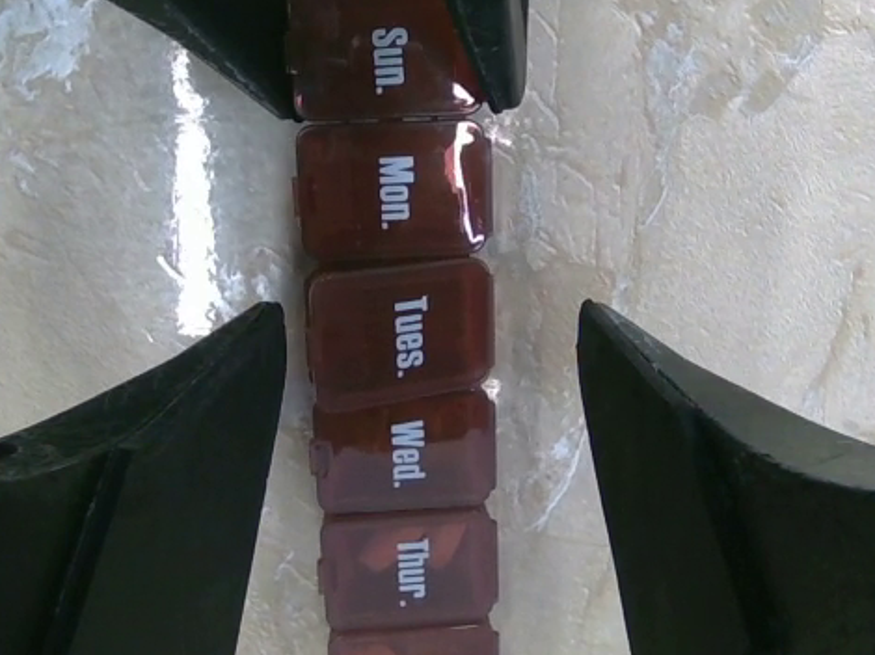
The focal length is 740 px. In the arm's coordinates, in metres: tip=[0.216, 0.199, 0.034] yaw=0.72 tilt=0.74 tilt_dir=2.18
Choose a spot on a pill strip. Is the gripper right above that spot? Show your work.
Pill strip: pixel (395, 162)
Spot straight below the gripper: (430, 317)
Offset right in the picture ≈ -0.007 m
Offset up in the picture ≈ 0.031 m
Picture right, in the arm's axes = (cos(yaw), sin(yaw)) = (cos(0.72), sin(0.72)) = (0.752, 0.659)
Picture up, in the arm's axes = (-sin(yaw), cos(yaw)) = (-0.659, 0.752)
Move = offset right × picture right + offset up × picture up = -0.007 × (0.752, 0.659) + 0.031 × (-0.659, 0.752) = (-0.026, 0.019) m
Target = tip + move = (0.216, 0.199) + (-0.026, 0.019) = (0.190, 0.218) m
Length of the move = √((-0.026)² + 0.019²) = 0.032 m
Lined up (within 0.02 m)? 0.032 ≥ 0.02, so no
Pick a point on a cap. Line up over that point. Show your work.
Cap: pixel (375, 51)
Spot straight below the gripper: (430, 317)
Offset right in the picture ≈ -0.011 m
Offset up in the picture ≈ 0.053 m
Picture right, in the arm's axes = (cos(yaw), sin(yaw)) = (cos(0.72), sin(0.72)) = (0.752, 0.659)
Picture up, in the arm's axes = (-sin(yaw), cos(yaw)) = (-0.659, 0.752)
Move = offset right × picture right + offset up × picture up = -0.011 × (0.752, 0.659) + 0.053 × (-0.659, 0.752) = (-0.043, 0.033) m
Target = tip + move = (0.216, 0.199) + (-0.043, 0.033) = (0.173, 0.232) m
Length of the move = √((-0.043)² + 0.033²) = 0.054 m
Lined up to begin with (within 0.02 m)? 0.054 ≥ 0.02, so no
